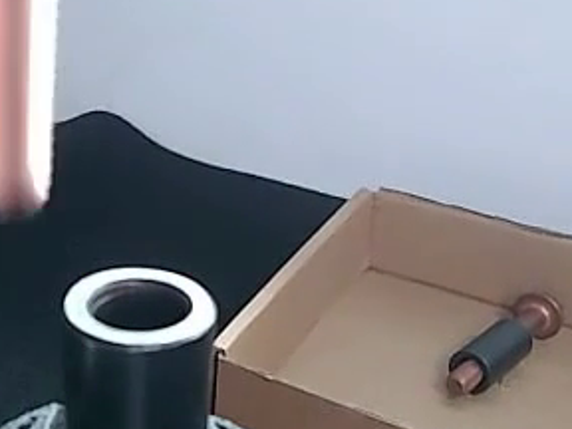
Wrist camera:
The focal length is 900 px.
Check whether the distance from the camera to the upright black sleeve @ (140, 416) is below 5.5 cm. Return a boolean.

false

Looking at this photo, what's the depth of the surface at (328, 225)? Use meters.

It's roughly 0.387 m from the lens.

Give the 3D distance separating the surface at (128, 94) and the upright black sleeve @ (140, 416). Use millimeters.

They're about 437 mm apart.

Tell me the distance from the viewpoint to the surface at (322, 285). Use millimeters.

381 mm.

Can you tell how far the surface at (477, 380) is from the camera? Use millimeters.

347 mm.

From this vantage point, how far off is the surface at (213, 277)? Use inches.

It's 16.2 in away.

